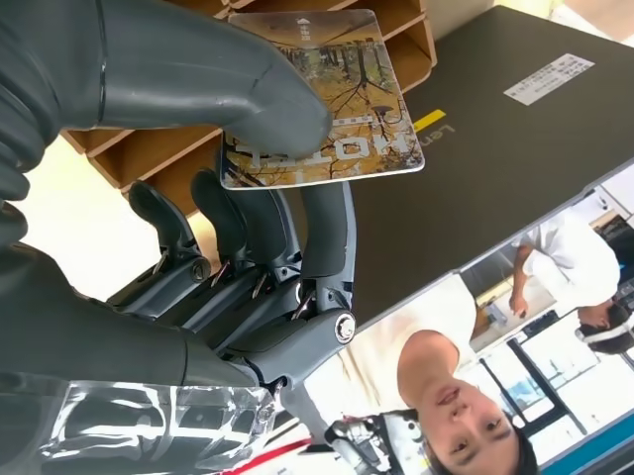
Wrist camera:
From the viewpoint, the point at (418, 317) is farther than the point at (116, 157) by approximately 67 centimeters.
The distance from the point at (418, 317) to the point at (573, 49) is 66 centimeters.
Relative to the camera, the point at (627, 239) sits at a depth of 254 centimeters.
